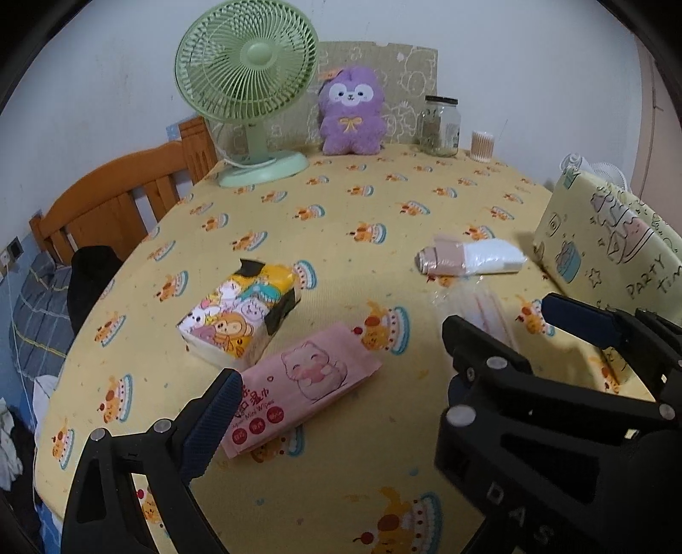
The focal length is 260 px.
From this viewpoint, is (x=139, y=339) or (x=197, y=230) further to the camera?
(x=197, y=230)

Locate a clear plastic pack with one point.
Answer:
[482,303]

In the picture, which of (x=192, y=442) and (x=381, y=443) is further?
(x=381, y=443)

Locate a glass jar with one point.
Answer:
(441,126)

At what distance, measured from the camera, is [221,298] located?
0.154 meters

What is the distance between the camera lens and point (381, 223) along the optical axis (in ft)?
0.850

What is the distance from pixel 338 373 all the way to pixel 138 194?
80.2cm

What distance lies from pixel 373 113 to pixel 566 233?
1.467 feet

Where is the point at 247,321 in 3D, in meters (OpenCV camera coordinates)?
(-0.053, 0.013, 0.138)

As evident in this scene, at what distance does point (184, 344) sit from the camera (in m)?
0.156

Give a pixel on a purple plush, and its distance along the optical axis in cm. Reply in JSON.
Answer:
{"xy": [352, 113], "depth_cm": 42.9}

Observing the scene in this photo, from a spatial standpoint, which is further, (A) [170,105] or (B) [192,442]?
(A) [170,105]

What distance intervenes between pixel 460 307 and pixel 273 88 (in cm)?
37.1

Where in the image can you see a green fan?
(247,64)

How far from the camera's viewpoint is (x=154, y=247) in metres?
0.259

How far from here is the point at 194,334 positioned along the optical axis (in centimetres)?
13.1

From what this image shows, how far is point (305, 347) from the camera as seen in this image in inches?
5.56

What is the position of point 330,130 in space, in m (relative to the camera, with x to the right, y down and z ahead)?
(-0.027, -0.342, 0.455)

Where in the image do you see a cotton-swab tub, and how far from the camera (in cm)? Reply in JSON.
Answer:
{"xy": [482, 145], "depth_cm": 46.3}

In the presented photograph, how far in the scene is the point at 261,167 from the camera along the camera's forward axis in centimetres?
39.1

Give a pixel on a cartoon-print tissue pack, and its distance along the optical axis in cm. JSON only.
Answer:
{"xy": [243, 315], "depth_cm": 13.9}

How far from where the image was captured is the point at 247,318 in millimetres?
139

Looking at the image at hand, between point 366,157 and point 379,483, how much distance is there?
20.48 inches
